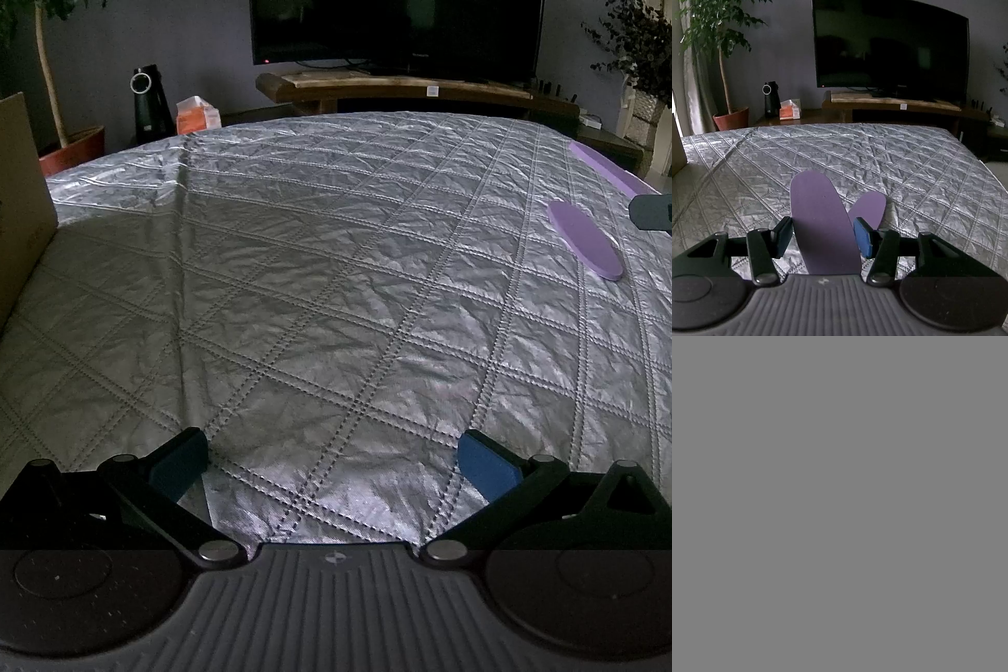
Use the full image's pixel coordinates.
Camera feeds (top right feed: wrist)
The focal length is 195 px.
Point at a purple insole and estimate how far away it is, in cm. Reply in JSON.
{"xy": [822, 221], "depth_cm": 14.7}
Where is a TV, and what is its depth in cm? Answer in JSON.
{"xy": [889, 46], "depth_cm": 92.6}
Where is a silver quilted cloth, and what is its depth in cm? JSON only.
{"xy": [916, 177], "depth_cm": 35.3}
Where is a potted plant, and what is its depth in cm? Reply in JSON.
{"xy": [730, 120], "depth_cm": 108.8}
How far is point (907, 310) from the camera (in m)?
0.043
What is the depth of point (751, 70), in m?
1.290
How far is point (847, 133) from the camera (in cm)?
55.9
